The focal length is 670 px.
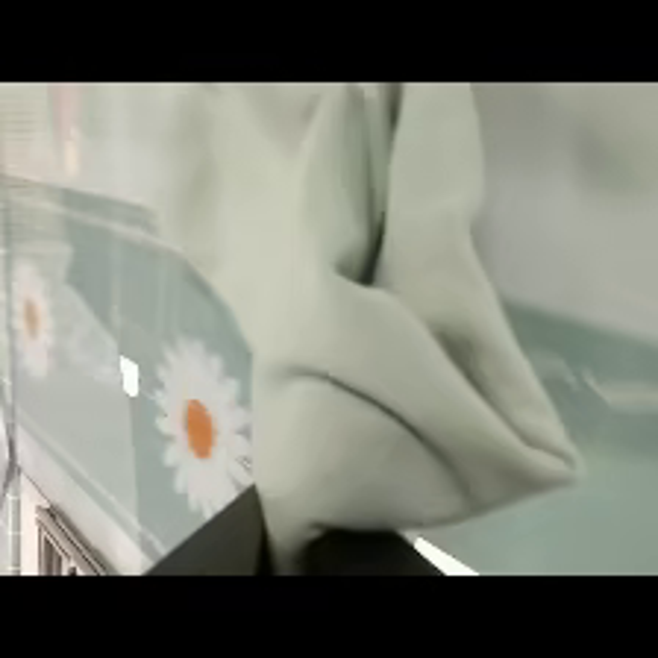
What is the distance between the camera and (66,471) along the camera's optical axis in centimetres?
66.4

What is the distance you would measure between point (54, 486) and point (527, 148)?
589 mm

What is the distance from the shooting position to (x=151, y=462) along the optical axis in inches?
20.65

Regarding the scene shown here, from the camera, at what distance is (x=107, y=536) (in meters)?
0.602

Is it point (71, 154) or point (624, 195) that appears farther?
point (71, 154)

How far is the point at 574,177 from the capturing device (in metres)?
0.239

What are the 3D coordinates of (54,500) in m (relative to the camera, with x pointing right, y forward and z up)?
(-0.242, 0.705, -0.142)

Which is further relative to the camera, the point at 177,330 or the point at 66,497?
the point at 66,497

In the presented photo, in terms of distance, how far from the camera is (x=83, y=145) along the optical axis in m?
0.549

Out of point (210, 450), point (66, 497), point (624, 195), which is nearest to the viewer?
point (624, 195)

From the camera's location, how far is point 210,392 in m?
0.446

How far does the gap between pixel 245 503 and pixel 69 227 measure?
0.493 meters

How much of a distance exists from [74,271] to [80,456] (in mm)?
173

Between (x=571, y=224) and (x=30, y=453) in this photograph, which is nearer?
(x=571, y=224)

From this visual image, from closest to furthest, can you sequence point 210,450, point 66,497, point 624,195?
point 624,195, point 210,450, point 66,497

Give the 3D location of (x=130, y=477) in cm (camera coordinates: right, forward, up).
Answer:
(-12.8, 55.5, -9.2)

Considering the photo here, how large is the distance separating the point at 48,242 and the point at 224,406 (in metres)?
0.315

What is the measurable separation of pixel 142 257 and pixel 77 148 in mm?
137

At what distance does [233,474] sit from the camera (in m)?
0.434

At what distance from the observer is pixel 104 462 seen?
59.2cm

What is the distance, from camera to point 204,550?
0.141 metres

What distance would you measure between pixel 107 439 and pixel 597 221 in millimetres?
451

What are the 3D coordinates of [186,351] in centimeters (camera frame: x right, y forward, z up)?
(-6.8, 46.4, 1.0)
